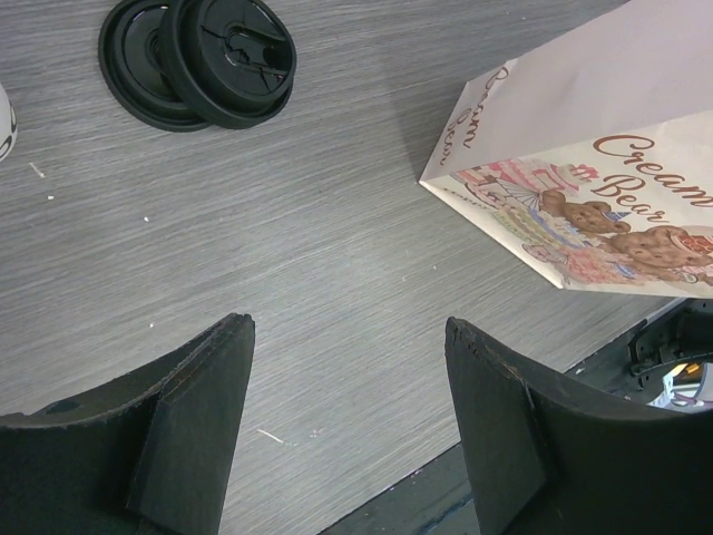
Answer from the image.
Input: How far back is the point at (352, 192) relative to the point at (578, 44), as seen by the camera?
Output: 0.079 m
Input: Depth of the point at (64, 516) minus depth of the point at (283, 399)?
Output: -0.289 m
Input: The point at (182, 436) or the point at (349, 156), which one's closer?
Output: The point at (182, 436)
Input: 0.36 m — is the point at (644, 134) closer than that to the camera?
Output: Yes
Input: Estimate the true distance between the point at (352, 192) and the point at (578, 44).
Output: 0.188 m
